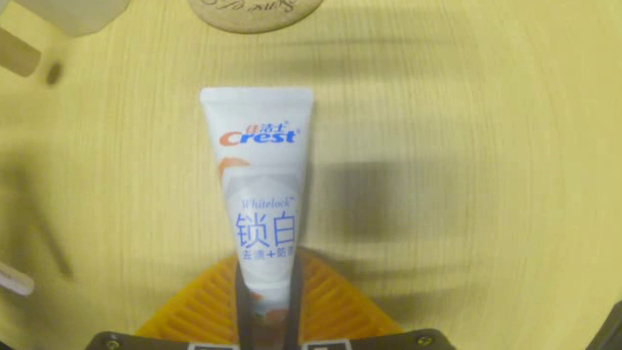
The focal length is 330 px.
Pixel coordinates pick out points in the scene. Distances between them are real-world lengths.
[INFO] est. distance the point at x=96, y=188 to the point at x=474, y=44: 0.267 meters
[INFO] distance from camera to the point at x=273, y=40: 0.172 meters
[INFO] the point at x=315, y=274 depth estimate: 0.130 meters
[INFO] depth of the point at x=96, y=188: 0.170 meters
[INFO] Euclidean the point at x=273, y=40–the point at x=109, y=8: 0.129 meters
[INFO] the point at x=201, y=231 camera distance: 0.168 meters
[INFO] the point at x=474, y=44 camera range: 0.171 meters
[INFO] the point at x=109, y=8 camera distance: 0.163 meters
